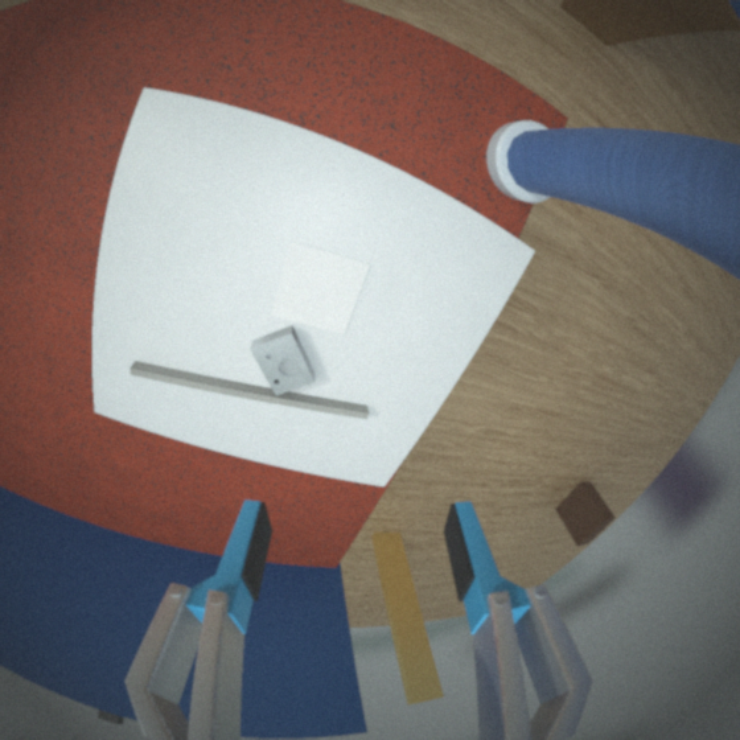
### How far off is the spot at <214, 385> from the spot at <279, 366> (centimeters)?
8

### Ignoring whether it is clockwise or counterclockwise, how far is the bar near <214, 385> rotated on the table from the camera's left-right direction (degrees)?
19

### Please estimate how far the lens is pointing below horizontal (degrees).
57

